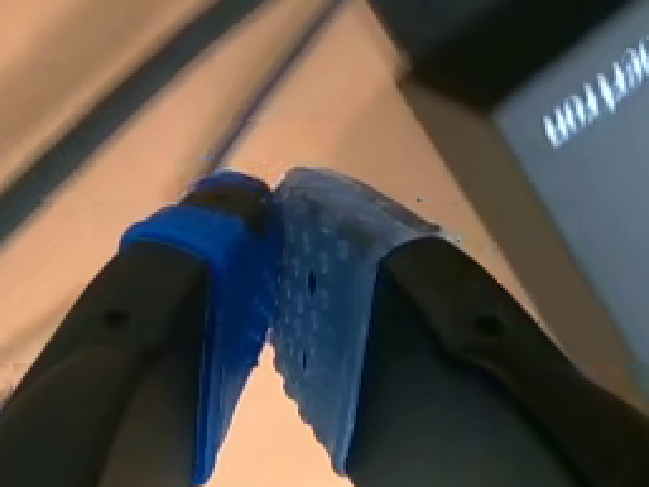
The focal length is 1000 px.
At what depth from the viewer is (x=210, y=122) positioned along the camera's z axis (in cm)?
37.4

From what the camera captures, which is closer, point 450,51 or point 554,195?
point 554,195

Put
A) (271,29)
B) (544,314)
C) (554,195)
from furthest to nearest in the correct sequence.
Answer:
1. (544,314)
2. (271,29)
3. (554,195)

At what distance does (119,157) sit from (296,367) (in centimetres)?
25.1

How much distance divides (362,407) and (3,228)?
0.808ft

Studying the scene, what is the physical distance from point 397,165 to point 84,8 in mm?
140

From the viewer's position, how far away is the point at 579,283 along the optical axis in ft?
1.204

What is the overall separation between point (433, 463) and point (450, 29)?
0.308 m

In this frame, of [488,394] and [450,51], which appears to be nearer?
[488,394]

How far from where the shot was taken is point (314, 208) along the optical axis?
0.398 feet

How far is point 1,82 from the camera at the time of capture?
34.2cm

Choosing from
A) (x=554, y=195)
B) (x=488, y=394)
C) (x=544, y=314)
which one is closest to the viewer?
(x=488, y=394)

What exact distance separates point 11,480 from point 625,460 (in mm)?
45

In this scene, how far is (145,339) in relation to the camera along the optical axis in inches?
3.55

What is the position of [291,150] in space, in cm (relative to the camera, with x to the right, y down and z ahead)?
(-1.3, -3.7, 38.9)

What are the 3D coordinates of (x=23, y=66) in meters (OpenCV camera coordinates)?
(-0.107, -0.063, 0.343)

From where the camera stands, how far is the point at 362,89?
0.391 meters

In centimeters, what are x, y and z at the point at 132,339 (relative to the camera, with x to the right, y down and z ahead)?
(-1.8, 0.9, 9.0)

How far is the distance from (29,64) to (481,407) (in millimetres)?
292

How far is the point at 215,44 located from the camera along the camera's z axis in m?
0.336

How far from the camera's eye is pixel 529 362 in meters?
0.090

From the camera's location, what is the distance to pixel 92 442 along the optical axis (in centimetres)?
7.6

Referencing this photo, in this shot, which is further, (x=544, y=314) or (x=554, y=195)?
(x=544, y=314)
